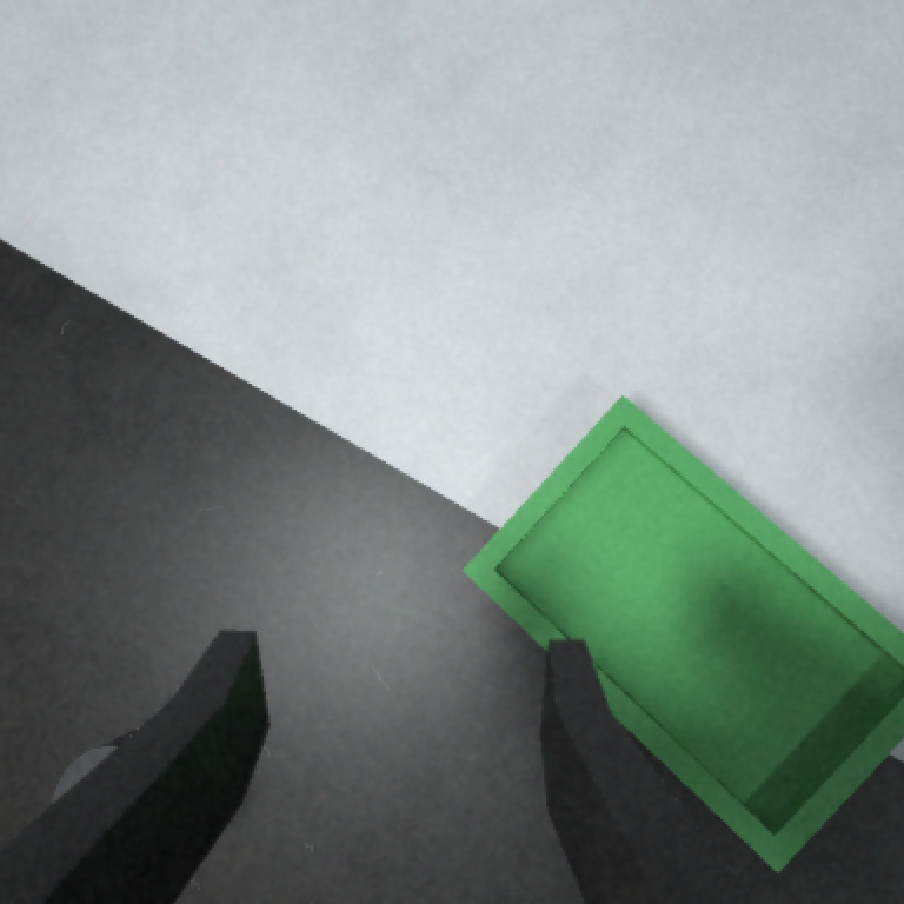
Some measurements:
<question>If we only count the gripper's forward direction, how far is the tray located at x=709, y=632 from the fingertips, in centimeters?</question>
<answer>8.2 centimeters</answer>
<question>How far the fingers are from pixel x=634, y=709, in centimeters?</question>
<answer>11.7 centimeters</answer>
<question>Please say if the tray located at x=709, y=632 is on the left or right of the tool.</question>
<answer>right</answer>
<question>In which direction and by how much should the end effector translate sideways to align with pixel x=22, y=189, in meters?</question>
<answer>left: 0.174 meters</answer>
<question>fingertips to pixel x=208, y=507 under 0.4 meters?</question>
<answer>yes</answer>
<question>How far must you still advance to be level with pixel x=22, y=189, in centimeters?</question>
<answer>20.4 centimeters</answer>
